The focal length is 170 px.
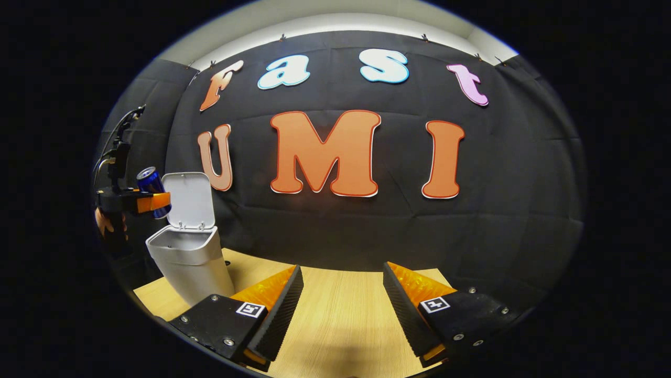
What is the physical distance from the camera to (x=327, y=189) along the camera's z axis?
517 millimetres

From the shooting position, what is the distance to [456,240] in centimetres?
51.2

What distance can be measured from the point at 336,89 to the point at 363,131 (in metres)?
0.199

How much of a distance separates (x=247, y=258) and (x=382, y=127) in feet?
2.687

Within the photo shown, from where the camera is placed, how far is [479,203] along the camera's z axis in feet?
1.527

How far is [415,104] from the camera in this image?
43.3 cm

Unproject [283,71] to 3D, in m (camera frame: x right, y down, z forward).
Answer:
(-0.207, -0.551, 0.473)

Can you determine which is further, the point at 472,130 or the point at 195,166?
the point at 195,166

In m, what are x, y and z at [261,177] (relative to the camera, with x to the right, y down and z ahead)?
(-0.262, -0.063, 0.546)

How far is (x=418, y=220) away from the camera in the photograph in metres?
0.512

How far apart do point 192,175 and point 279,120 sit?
34.6cm

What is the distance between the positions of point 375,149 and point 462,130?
1.128ft

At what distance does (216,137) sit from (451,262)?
3.747 ft

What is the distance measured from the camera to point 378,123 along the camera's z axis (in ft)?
1.494

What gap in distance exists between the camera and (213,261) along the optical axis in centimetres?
31.4

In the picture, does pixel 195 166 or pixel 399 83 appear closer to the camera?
pixel 399 83

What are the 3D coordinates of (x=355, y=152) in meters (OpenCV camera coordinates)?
(0.057, -0.136, 0.477)

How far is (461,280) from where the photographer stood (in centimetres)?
54.9

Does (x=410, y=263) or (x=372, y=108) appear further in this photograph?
(x=410, y=263)

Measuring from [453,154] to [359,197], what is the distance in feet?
1.197

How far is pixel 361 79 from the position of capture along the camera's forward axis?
43.9 cm
